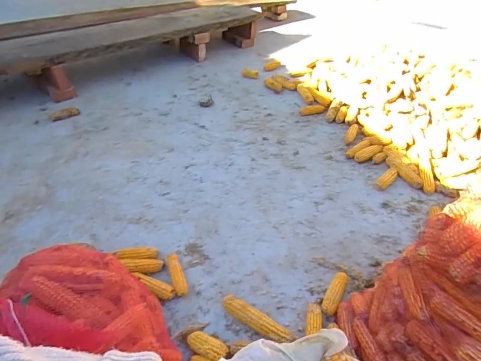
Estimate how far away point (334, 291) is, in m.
0.930
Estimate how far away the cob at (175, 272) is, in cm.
95.0
